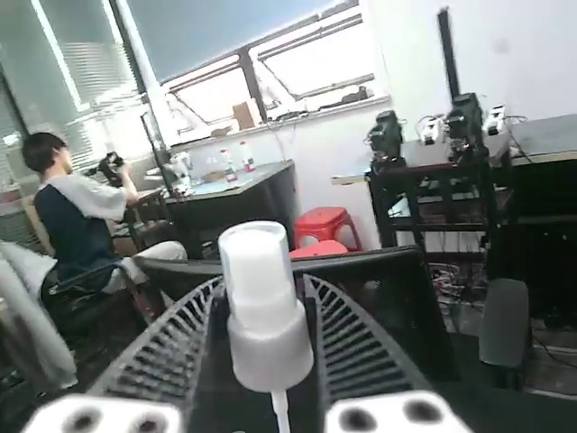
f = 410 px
Estimate how far from the lens the spot at pixel (449, 49) is. Answer in a sentence.
=> Relative to the camera, the spot at pixel (449, 49) sits at a depth of 1.27 m.
Compare the spot at pixel (53, 116) with the spot at pixel (549, 263): which one is closer to the camera? Answer in a sentence.
=> Comparing how far the spot at pixel (53, 116) and the spot at pixel (549, 263) are from the camera, the nearer is the spot at pixel (549, 263).
How far is the spot at pixel (556, 172) from the spot at pixel (449, 49)? Answer in a sentence.
=> Measured point to point, the spot at pixel (556, 172) and the spot at pixel (449, 49) are 0.49 m apart.
Tell me the distance between the camera and the spot at pixel (571, 194). Answer in a sentence.
=> In this image, the depth of the spot at pixel (571, 194) is roughly 1.20 m.
Check whether the distance from the camera to the spot at pixel (556, 172) exceeds 2 m. (Y/N)
=> N.
Q: distance between the spot at pixel (571, 194) and the spot at pixel (322, 72)? Answer in a sentence.
=> The segment joining the spot at pixel (571, 194) and the spot at pixel (322, 72) has a length of 1.22 m.
Along the viewing direction, how far away is the spot at pixel (322, 72)? Answer in a sentence.
=> From the lens, the spot at pixel (322, 72) is about 2.02 m away.
